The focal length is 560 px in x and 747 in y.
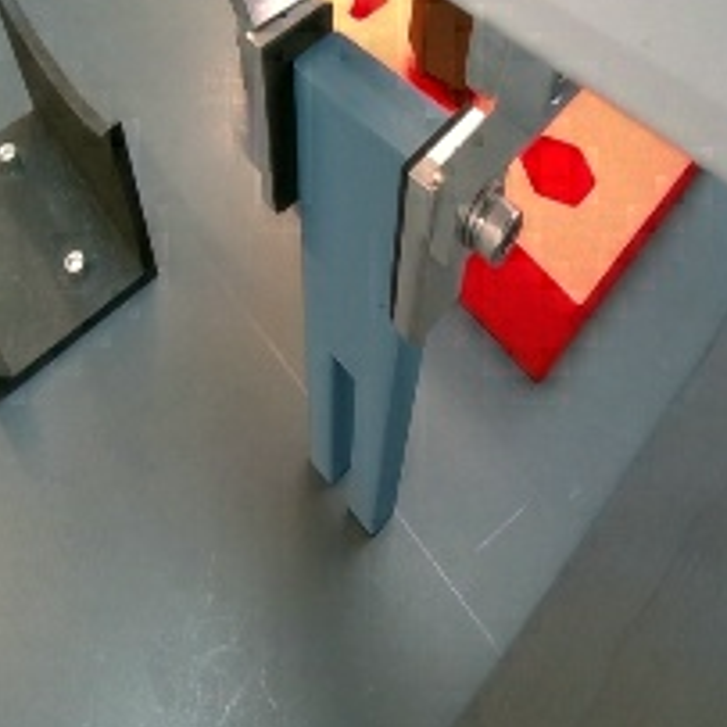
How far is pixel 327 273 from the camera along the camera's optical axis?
0.16 metres

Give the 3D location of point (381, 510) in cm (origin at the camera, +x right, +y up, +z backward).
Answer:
(0.7, -4.4, -22.6)

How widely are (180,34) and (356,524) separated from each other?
0.903ft

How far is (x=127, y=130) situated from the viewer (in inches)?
12.66

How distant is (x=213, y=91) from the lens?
0.34 meters

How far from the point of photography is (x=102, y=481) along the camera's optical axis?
23.7 cm

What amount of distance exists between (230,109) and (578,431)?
241 mm

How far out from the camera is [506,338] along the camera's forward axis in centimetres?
28.0

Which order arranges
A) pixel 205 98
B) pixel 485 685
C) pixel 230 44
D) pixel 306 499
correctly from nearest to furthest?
1. pixel 485 685
2. pixel 306 499
3. pixel 205 98
4. pixel 230 44

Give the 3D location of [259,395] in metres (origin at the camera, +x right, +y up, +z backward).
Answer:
(-0.049, -0.011, -0.261)

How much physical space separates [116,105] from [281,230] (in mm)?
127

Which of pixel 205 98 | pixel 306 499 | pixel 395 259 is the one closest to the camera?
pixel 395 259

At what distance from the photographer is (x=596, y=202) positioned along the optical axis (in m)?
0.26

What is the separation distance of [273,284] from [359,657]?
5.59 inches

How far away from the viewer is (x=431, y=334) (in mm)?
285

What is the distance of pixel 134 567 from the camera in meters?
0.23

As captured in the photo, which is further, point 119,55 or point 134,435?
point 119,55

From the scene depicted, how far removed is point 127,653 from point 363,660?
92mm

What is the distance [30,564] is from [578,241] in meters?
0.25

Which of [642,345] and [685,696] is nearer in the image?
[685,696]

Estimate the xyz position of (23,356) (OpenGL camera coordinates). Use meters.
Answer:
(-0.158, 0.002, -0.249)

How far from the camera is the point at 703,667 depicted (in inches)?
7.14

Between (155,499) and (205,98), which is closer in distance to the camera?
(155,499)
